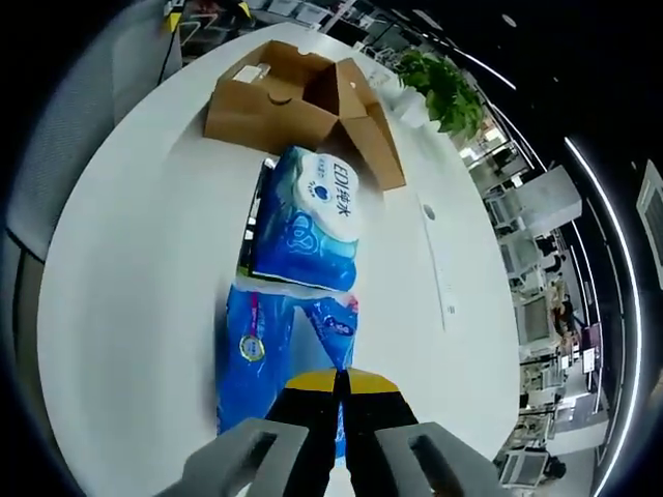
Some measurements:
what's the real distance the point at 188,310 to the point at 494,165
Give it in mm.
6653mm.
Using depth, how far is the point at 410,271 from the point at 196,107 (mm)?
424mm.
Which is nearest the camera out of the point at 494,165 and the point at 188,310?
The point at 188,310.
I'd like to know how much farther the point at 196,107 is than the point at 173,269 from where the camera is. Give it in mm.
53mm.
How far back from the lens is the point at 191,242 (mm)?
167mm.
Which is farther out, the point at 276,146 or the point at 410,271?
The point at 410,271.
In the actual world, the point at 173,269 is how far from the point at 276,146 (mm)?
193mm.
